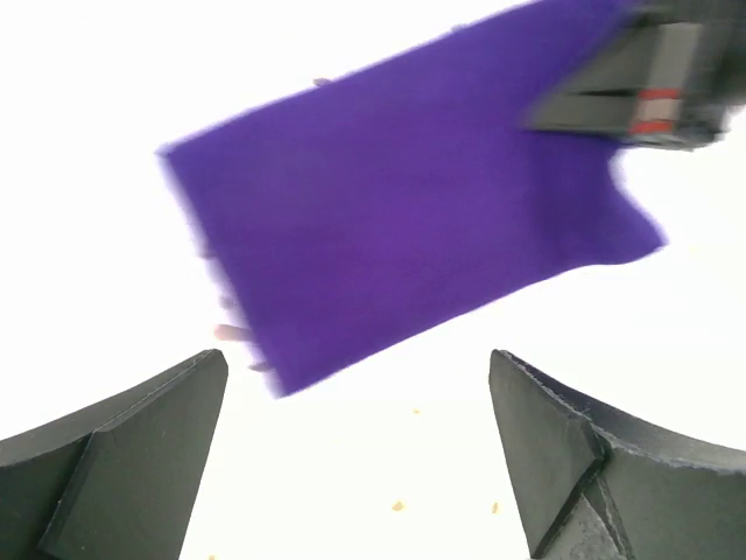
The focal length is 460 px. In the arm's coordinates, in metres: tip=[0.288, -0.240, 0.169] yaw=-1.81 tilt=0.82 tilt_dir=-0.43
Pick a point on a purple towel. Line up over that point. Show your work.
Purple towel: at (368, 207)
Spot straight below the gripper: (319, 313)
Gap right in the image ≈ 0.029 m
Gap up in the image ≈ 0.066 m
Image right, in the arm's axes = (cos(yaw), sin(yaw)) = (cos(-1.81), sin(-1.81)) = (-0.237, -0.972)
Image up, in the arm's axes = (-sin(yaw), cos(yaw)) = (0.972, -0.237)
Move = gap right × image right + gap up × image up = 0.029 × (-0.237, -0.972) + 0.066 × (0.972, -0.237) = (0.057, -0.044) m
New position = tip + move = (0.288, -0.240) + (0.057, -0.044) = (0.345, -0.284) m
Distance to move = √(0.057² + (-0.044)²) = 0.072 m
Lined up to begin with (within 0.02 m)? 0.072 ≥ 0.02, so no
